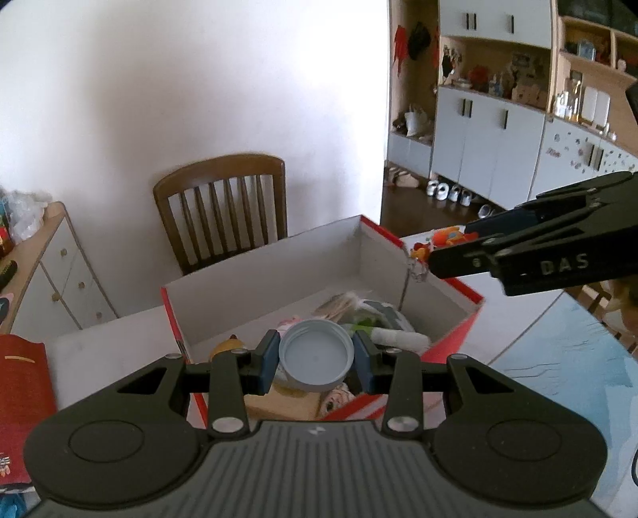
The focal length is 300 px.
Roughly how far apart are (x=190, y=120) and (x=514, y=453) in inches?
40.22

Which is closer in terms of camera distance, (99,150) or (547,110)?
(99,150)

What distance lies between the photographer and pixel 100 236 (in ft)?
2.809

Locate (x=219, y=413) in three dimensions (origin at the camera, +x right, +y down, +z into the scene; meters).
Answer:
(-0.023, 0.035, 0.063)

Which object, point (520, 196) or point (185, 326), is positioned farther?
point (520, 196)

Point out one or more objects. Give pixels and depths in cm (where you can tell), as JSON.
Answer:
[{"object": "round grey-blue plastic lid", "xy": [317, 357], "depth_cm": 14.2}, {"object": "red cardboard box", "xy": [447, 347]}]

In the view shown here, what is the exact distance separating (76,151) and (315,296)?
891 mm

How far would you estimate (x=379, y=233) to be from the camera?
0.379 meters

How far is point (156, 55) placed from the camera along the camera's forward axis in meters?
0.638

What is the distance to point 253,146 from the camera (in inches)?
38.04

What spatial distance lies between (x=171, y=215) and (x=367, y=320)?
82.6 centimetres

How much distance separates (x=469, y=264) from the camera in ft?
0.431

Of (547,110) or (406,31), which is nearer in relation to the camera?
(547,110)

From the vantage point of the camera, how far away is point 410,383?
0.252ft

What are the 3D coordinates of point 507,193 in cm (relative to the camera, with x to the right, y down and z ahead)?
(140.8, -52.4, 182.1)

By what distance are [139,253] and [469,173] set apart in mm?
2297

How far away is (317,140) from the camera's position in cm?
105.7

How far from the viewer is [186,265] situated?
1030 millimetres
